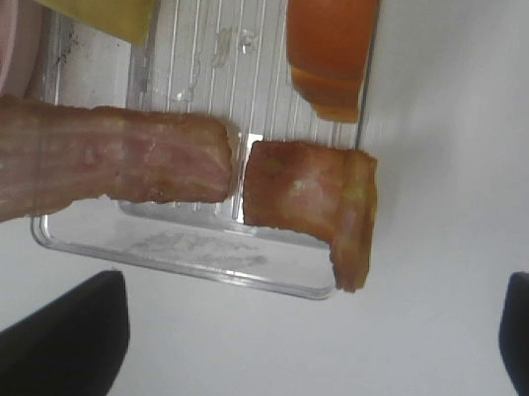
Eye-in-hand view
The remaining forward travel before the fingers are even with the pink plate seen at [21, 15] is 5.5 inches.
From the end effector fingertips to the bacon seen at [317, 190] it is 4.5 inches.
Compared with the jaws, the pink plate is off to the left.
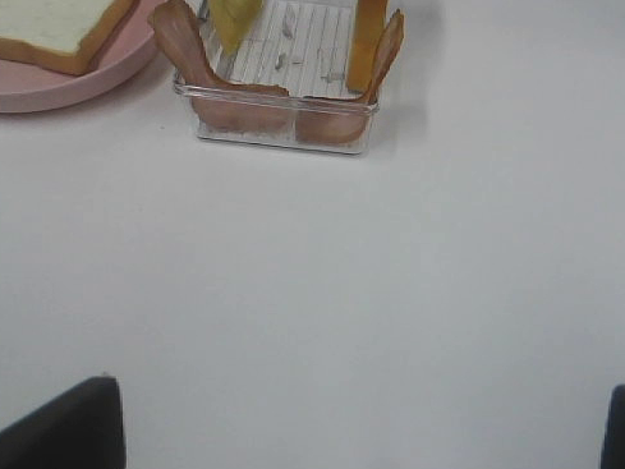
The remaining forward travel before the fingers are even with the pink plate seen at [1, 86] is 14.4 inches.
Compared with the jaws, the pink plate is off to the left.
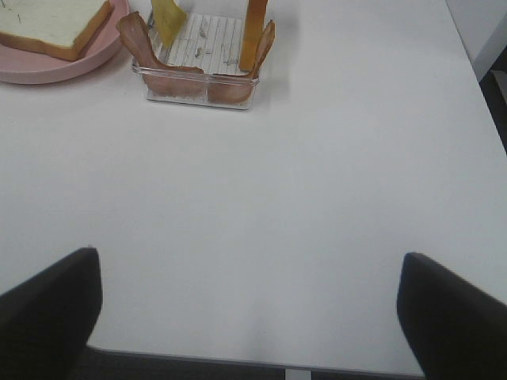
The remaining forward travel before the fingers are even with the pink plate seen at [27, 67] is 14.4 inches.
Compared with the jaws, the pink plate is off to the left.
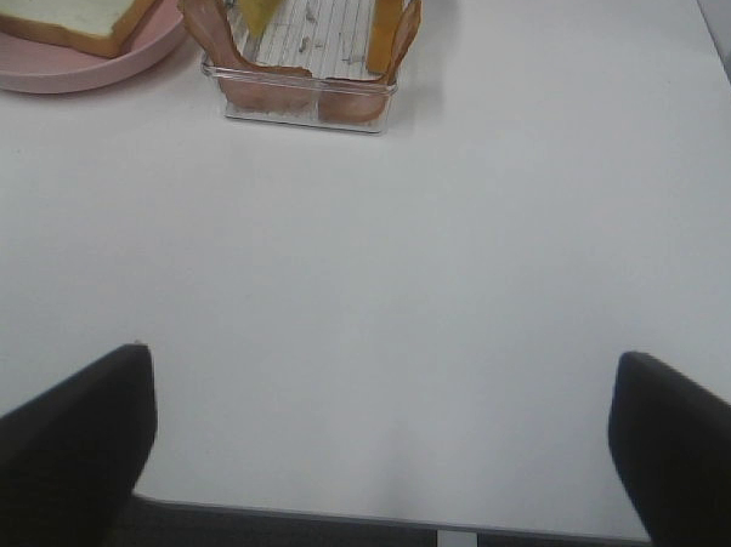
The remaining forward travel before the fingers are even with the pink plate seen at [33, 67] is 14.4 inches.
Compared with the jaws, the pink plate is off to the left.
